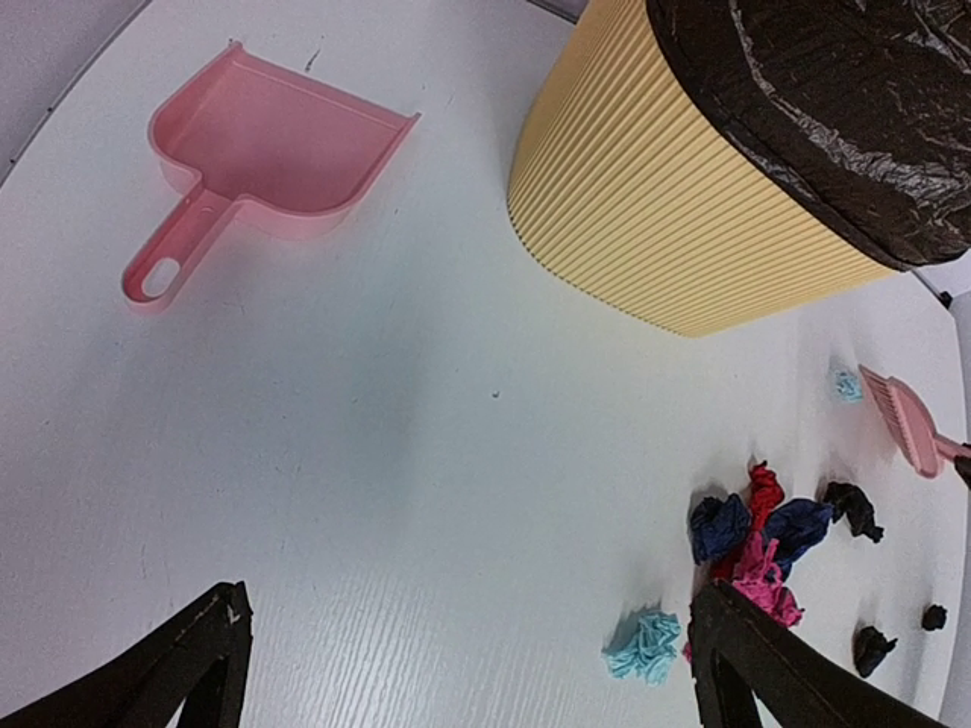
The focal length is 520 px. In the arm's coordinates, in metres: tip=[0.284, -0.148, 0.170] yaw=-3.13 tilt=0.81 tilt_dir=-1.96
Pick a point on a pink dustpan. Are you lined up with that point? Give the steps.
Pink dustpan: at (273, 144)
Spot straight below the gripper: (346, 547)
Error right in the picture ≈ -0.064 m
Error up in the picture ≈ 0.228 m
Picture right, in the arm's axes = (cos(yaw), sin(yaw)) = (cos(-3.13), sin(-3.13)) = (-1.000, -0.012)
Picture up, in the arm's axes = (-sin(yaw), cos(yaw)) = (0.012, -1.000)
Move = error right × picture right + error up × picture up = -0.064 × (-1.000, -0.012) + 0.228 × (0.012, -1.000) = (0.067, -0.227) m
Target = tip + move = (0.284, -0.148) + (0.067, -0.227) = (0.351, -0.375) m
Length of the move = √(0.067² + (-0.227)²) = 0.237 m
Lined up (within 0.02 m)? 0.237 ≥ 0.02, so no
